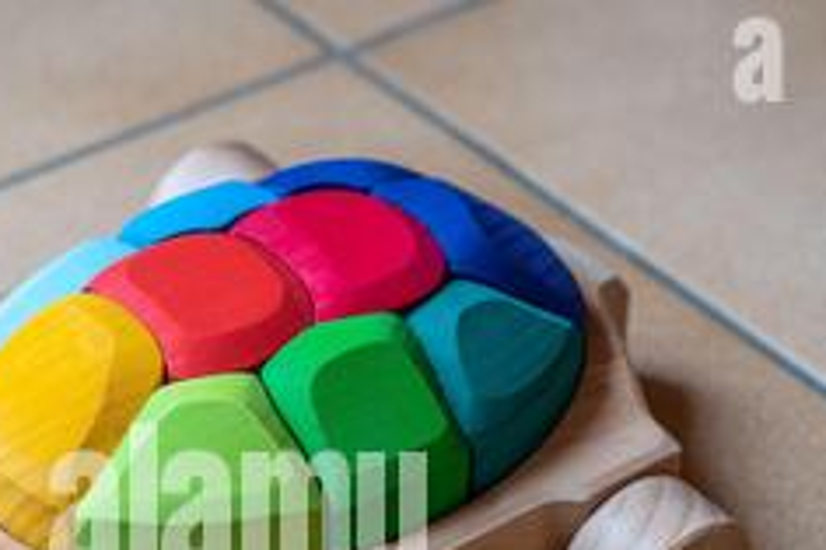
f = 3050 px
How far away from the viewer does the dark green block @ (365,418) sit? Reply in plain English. 0.854 m.
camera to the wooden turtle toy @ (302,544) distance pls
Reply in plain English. Roughly 0.850 m from the viewpoint.
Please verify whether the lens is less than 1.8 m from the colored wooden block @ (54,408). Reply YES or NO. YES.
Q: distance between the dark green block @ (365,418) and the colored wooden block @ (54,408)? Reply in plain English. 0.088 m or so.
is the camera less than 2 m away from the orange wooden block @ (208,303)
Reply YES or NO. YES.
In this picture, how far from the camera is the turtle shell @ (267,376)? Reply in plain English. I'd say 0.862 m.
